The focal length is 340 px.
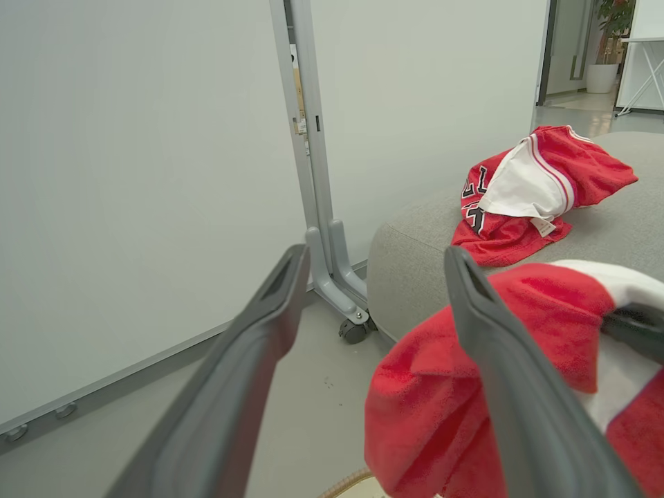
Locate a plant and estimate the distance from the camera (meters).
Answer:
[604, 21], 3.902 meters

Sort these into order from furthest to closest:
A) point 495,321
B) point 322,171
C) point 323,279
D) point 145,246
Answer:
point 323,279 → point 322,171 → point 145,246 → point 495,321

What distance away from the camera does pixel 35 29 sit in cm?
48.6

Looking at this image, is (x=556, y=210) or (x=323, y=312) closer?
(x=556, y=210)

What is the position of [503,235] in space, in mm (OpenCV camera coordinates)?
(240, -19, 451)

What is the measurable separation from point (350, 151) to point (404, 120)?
19.5 cm

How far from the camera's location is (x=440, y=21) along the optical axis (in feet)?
2.777

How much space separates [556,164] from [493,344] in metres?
0.482

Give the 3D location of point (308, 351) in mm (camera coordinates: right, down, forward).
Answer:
(-53, 240, 807)

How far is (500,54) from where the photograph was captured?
101.3cm

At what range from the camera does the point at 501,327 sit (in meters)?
0.073

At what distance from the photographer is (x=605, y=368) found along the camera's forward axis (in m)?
0.103

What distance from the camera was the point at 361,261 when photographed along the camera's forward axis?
0.990 metres

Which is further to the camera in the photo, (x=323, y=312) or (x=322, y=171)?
(x=323, y=312)

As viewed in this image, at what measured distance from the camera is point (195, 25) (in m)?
0.587

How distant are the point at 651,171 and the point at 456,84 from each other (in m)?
0.559

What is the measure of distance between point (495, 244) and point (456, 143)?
705 millimetres

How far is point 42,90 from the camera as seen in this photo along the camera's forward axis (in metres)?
0.516
